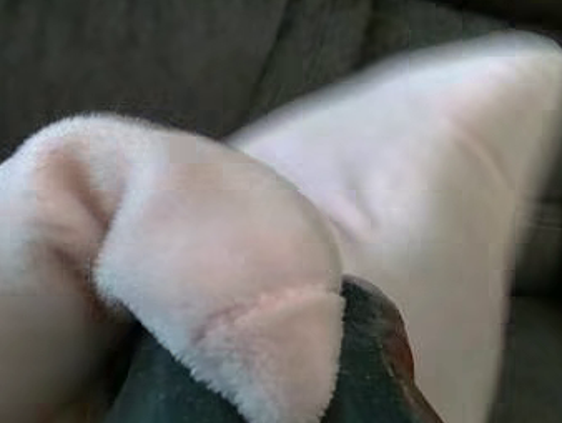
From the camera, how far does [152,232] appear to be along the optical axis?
0.066 m

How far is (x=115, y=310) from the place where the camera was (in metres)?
0.073

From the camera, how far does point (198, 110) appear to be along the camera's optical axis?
0.604m

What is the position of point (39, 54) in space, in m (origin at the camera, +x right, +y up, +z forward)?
(-0.189, 0.123, 0.519)

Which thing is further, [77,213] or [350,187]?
[350,187]

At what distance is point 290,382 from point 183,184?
2.3 centimetres

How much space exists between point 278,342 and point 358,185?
8.9 cm

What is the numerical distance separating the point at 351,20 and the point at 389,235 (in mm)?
583

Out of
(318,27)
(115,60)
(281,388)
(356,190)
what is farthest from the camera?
(318,27)

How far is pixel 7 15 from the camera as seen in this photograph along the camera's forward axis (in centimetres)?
50.3

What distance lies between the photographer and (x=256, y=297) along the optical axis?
2.44 inches

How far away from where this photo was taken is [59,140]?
74mm

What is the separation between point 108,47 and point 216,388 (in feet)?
1.733

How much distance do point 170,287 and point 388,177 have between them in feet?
0.301

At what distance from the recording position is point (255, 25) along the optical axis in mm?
621

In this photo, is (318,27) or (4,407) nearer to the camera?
(4,407)

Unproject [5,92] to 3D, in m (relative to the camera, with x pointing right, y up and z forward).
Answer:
(-0.214, 0.093, 0.511)

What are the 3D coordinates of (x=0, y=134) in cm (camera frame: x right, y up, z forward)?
(-22.1, 6.2, 51.7)

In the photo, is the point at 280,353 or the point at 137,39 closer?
the point at 280,353

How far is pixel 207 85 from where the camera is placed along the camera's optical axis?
603 mm

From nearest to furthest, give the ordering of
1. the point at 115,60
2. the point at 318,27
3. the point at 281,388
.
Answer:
the point at 281,388 → the point at 115,60 → the point at 318,27

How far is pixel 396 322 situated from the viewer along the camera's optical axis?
0.078 m

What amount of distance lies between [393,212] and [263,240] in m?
0.078
